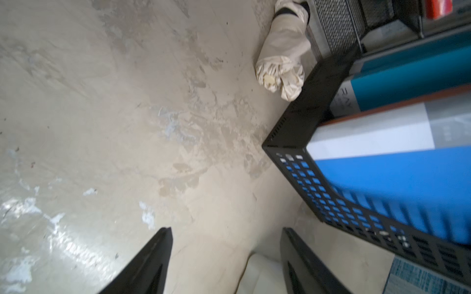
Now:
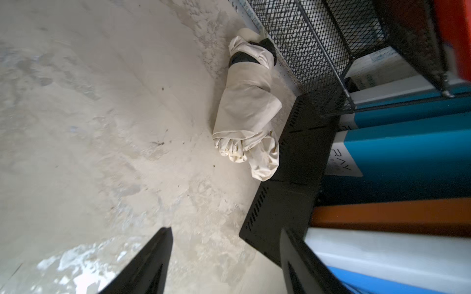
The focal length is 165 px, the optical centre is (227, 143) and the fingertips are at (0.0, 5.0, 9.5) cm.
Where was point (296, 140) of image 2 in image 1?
[313, 88]
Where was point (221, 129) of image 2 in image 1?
[265, 57]
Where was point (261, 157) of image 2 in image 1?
[291, 78]
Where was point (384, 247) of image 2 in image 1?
[366, 123]
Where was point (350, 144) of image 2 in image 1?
[355, 81]
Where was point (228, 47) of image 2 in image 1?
[274, 6]
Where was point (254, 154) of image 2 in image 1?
[286, 75]
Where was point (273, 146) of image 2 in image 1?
[301, 71]
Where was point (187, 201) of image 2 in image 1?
[232, 107]
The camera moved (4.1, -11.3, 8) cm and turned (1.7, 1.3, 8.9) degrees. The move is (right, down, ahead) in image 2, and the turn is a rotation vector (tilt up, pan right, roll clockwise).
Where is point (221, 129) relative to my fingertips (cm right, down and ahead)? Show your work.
In image 1: (265, 57)
Lens distortion: small, but non-square pixels can throw off triangulation
Estimated depth: about 18.7 cm
Right of the camera: about -0.7 cm
Down from the camera: about -1.4 cm
Offset = (right, down, depth) - fingertips = (-0.7, -1.4, 18.7) - (0.0, 5.0, 9.5) = (-0.7, -6.4, 9.2) cm
Between the fingers? no
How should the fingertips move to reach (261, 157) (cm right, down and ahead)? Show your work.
In image 1: (291, 78)
Lens distortion: small, but non-square pixels can throw off triangulation
Estimated depth: about 17.6 cm
Right of the camera = (x - centre x) * depth / focal length = (261 - 227) * 17.6 / 165 = 3.6 cm
Down from the camera = (y - centre y) * depth / focal length = (157 - 143) * 17.6 / 165 = 1.5 cm
Offset = (right, down, depth) - fingertips = (3.6, 1.5, 17.6) - (0.0, 5.0, 9.5) = (3.6, -3.5, 8.1) cm
Between the fingers? no
